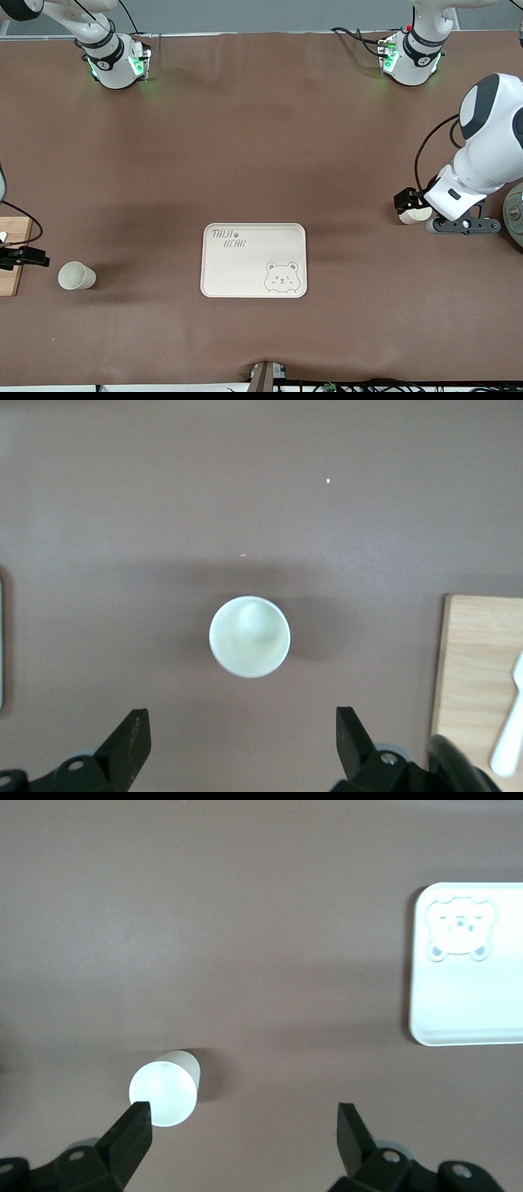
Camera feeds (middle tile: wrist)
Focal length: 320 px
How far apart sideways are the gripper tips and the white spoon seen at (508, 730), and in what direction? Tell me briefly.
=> Close to 10.8 inches to the right.
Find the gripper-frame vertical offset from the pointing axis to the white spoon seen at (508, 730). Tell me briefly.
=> Moving 4.1 inches down aligns it.
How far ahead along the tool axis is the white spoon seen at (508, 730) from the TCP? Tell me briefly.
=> Still 6.3 inches.
